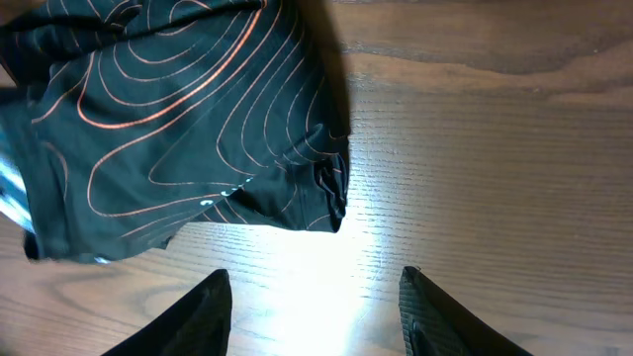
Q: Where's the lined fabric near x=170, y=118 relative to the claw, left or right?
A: Left.
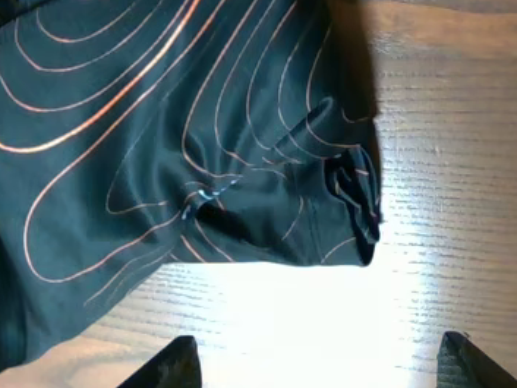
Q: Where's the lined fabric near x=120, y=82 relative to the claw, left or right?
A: Left.
